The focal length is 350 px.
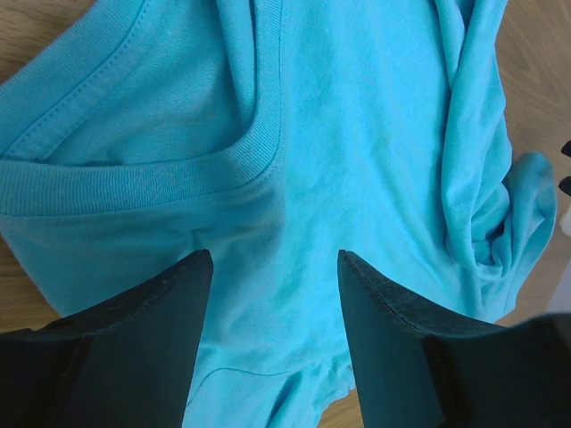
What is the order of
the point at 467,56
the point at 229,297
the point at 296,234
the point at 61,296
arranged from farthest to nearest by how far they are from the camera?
1. the point at 467,56
2. the point at 296,234
3. the point at 229,297
4. the point at 61,296

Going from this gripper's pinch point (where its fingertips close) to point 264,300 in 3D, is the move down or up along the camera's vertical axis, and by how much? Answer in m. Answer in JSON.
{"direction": "down", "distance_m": 0.029}

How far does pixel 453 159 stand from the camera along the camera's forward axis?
250 millimetres

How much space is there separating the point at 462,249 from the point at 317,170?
0.181 m

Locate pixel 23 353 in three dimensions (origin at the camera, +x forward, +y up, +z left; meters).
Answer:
(0.045, -0.017, 0.034)

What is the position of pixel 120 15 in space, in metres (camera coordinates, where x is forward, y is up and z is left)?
(0.103, 0.061, 0.050)

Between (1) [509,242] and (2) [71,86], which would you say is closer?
(2) [71,86]

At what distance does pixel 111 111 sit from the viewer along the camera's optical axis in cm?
11.8

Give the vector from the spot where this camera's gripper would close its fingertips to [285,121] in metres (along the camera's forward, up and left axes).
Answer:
(0.009, 0.060, -0.004)

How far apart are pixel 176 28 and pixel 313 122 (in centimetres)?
7.6

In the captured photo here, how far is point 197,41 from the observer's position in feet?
0.412

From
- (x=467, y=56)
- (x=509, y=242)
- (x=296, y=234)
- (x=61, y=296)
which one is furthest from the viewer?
(x=509, y=242)

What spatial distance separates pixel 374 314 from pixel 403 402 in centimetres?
2.3

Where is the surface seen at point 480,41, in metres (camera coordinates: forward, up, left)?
(0.215, 0.111, -0.120)

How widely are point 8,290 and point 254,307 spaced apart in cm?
10.6

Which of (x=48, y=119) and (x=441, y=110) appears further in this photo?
(x=441, y=110)

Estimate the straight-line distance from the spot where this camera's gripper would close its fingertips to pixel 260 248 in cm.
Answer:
1.6

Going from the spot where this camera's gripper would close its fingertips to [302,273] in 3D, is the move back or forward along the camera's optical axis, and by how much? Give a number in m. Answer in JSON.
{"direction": "forward", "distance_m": 0.058}

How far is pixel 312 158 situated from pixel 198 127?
0.208ft

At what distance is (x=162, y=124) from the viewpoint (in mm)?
131

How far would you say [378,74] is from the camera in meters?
0.185

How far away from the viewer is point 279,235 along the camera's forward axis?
0.166 meters

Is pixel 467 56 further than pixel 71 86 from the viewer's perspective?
Yes

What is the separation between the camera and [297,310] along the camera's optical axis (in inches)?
8.43

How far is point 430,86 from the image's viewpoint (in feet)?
0.732

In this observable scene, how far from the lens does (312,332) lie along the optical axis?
229 millimetres

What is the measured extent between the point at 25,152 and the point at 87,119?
0.82 inches
